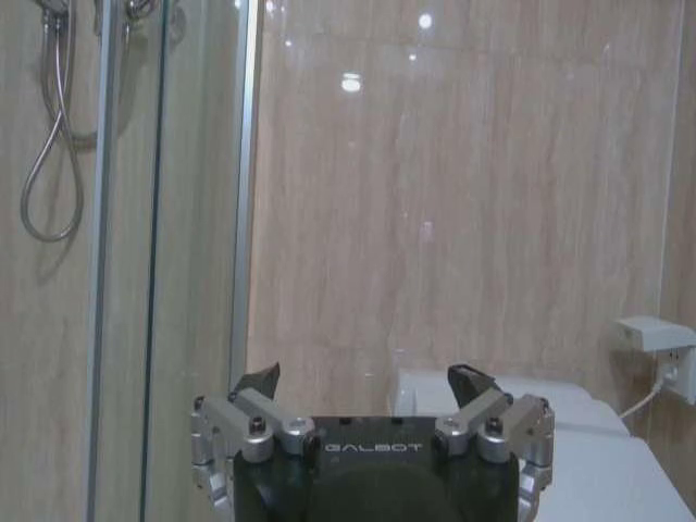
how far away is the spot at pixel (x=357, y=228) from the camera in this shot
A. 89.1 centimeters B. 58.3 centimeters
A.

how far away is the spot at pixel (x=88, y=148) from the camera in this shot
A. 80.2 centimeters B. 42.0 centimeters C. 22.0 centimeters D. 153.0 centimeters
A.

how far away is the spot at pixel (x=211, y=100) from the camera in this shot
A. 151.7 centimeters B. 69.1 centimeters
B.

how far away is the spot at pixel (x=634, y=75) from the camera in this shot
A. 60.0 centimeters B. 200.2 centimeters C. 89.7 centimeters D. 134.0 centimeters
C.

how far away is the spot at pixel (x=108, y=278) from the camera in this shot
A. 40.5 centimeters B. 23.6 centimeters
A.

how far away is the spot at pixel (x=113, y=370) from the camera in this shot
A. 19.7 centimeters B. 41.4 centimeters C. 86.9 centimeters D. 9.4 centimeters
B.

